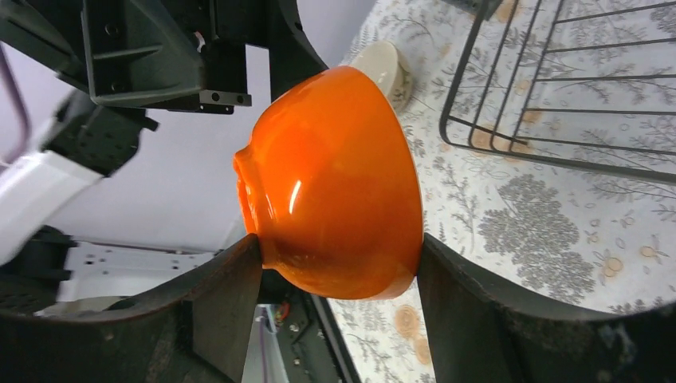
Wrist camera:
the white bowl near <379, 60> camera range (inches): 20
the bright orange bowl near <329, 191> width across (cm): 7
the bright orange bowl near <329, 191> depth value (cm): 12
